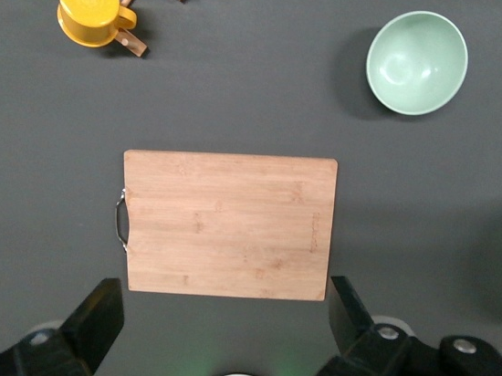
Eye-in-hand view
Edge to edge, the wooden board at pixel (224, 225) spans thirteen inches.
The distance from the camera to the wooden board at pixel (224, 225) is twenty-two inches.
